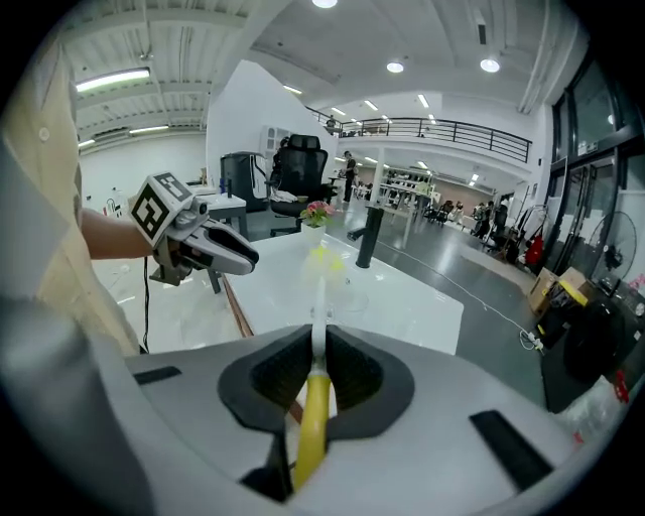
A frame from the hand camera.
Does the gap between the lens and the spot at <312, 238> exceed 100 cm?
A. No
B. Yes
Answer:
A
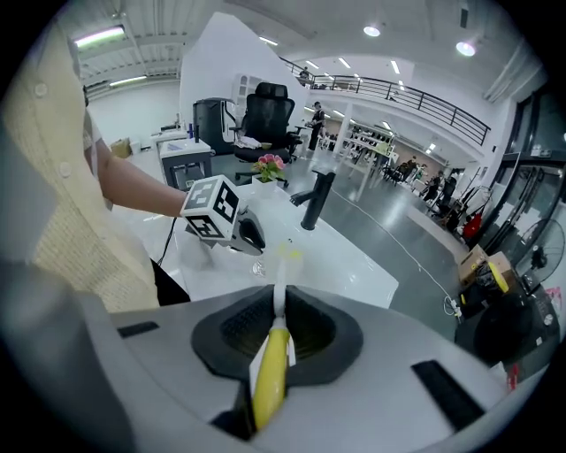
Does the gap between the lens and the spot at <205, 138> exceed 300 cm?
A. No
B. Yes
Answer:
A
